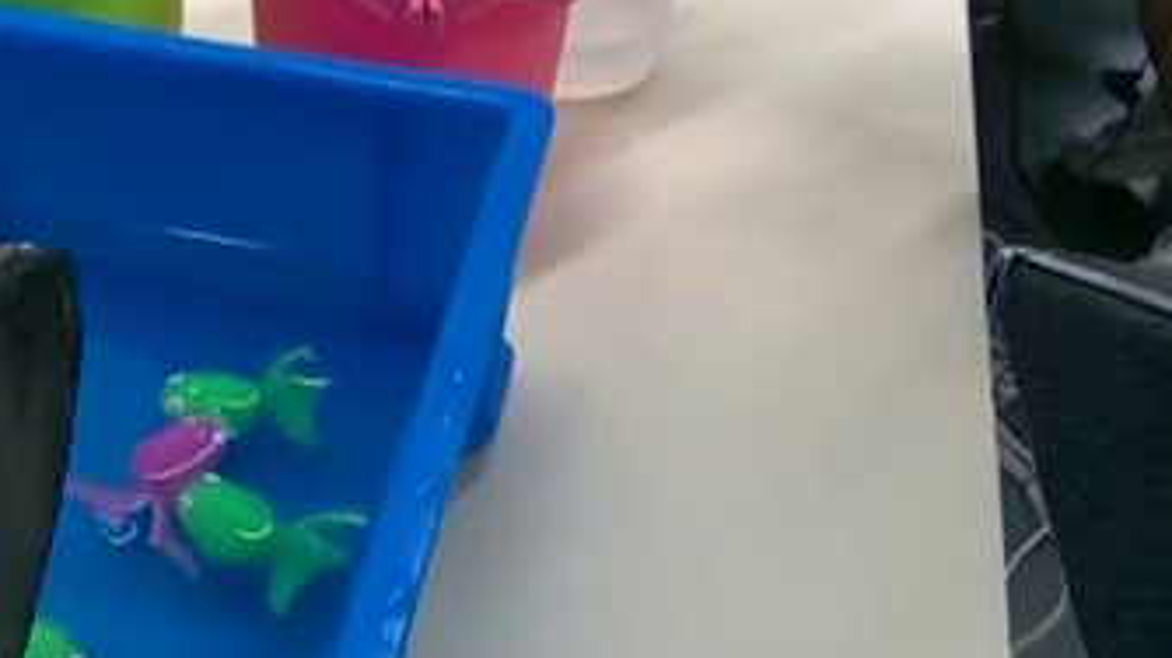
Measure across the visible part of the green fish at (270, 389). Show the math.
Real span ≈ 3.3 cm
Edge pixels: (183, 373), (317, 399)
Span in the image = √((317 - 183)² + (399 - 373)²) = 136 px
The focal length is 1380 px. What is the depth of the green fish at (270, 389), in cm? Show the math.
Distance from the camera = focal length · real span / span in the image = 1380 · 3.3 / 136 = 33.5 cm
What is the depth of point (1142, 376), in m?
0.080
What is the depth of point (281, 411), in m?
0.331
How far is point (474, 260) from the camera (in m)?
0.267
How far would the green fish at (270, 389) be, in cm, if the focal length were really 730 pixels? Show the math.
Distance from the camera = focal length · real span / span in the image = 730 · 3.3 / 136 = 17.7 cm
